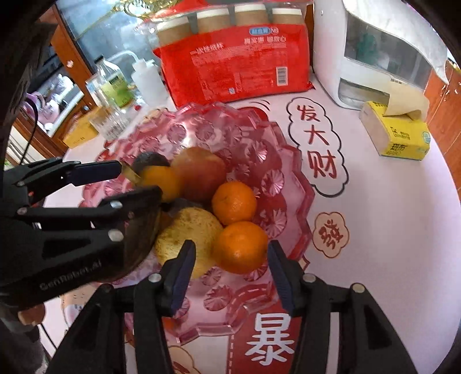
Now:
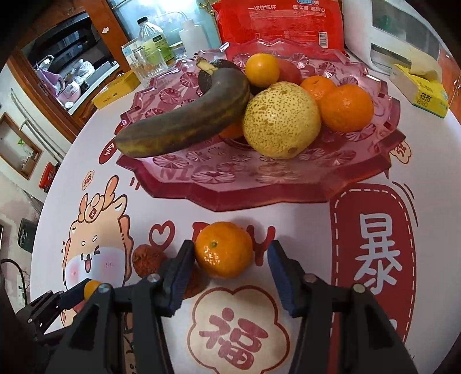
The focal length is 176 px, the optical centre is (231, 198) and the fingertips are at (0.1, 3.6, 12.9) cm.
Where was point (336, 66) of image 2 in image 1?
[268, 148]
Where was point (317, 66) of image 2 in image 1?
[250, 144]
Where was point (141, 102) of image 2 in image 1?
[89, 194]
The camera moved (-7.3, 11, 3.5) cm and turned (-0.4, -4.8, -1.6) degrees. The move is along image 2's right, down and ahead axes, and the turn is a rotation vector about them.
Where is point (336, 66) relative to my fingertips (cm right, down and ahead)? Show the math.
In image 1: (268, 148)
Lens distortion: too large to triangulate
Estimated depth ~ 14.2 cm
Right of the camera ~ 13.0 cm
Down from the camera ~ -16.3 cm
From the fingertips = (right, down, depth) - fingertips = (13.0, -16.3, 14.2) - (0.1, 3.6, 12.9) = (12.9, -19.9, 1.3) cm
Between the fingers? no
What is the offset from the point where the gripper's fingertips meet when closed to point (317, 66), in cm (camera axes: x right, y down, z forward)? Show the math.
In image 1: (250, 144)
Lens distortion: too large to triangulate
Estimated depth ~ 16.1 cm
Right of the camera ~ 11.3 cm
Down from the camera ~ -17.3 cm
From the fingertips = (right, down, depth) - fingertips = (11.3, -17.3, 16.1) - (0.1, 3.6, 12.9) = (11.2, -20.9, 3.2) cm
Between the fingers? no
